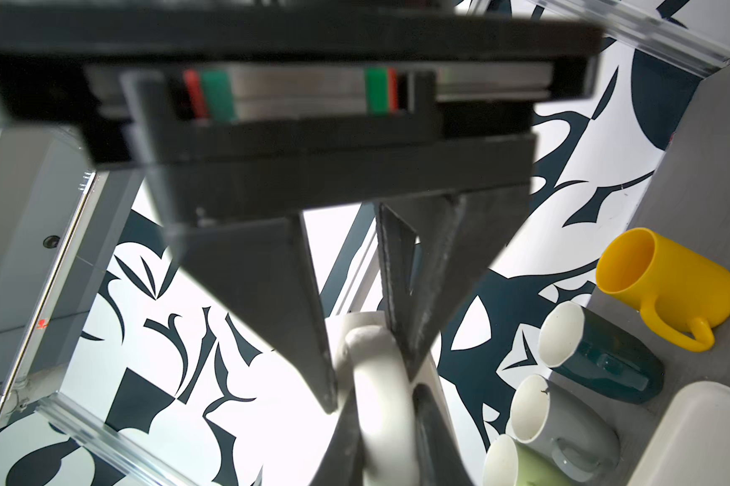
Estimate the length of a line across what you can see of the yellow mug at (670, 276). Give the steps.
Actual size ≈ 8.9 cm
Edges: (644, 322), (687, 249)
Size in pixels = √((687 - 644)² + (322 - 249)²) = 85 px
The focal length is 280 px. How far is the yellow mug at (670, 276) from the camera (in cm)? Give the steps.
Depth = focal length × actual size / size in pixels = 280 × 8.9 / 85 = 29.3 cm
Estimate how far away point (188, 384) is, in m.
0.64
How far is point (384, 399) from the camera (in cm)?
7.7
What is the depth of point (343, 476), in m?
0.06
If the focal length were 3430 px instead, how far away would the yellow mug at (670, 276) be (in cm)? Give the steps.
Depth = focal length × actual size / size in pixels = 3430 × 8.9 / 85 = 359.1 cm
